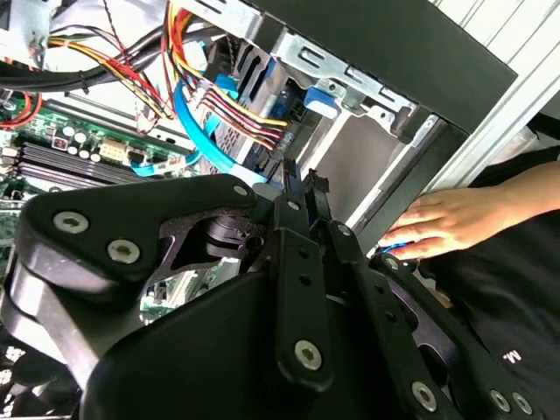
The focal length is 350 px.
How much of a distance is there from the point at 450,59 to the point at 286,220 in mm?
118

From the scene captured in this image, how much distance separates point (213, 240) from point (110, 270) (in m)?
0.046

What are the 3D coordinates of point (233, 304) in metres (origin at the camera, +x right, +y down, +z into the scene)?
(-0.010, 0.021, 0.077)

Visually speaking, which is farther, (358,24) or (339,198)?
(339,198)

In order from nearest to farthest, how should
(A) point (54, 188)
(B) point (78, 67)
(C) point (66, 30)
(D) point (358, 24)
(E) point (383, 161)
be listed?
(D) point (358, 24) < (E) point (383, 161) < (C) point (66, 30) < (B) point (78, 67) < (A) point (54, 188)

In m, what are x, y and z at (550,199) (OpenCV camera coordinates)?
(0.372, -0.011, 0.468)

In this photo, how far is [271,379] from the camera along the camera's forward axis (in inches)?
2.40

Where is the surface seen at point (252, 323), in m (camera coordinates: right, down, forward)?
(-0.006, 0.025, 0.074)

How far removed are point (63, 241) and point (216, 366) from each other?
0.120ft

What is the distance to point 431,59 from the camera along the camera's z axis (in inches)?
6.25

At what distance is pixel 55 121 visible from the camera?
286 millimetres

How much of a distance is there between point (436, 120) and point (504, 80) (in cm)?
3.6

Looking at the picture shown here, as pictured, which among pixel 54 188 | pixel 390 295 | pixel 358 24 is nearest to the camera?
pixel 390 295

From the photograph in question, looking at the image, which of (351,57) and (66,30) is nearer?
(351,57)

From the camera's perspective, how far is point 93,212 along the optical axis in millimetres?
74

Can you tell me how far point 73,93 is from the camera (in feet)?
0.934

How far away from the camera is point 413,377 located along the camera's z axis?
7.0 cm

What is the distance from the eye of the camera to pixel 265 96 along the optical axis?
0.183 meters

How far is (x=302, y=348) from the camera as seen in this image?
6.5cm

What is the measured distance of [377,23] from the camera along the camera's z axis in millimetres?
144

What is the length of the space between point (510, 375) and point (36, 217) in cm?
11.6

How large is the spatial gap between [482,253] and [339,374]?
64.3 cm

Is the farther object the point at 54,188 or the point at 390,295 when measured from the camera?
the point at 54,188
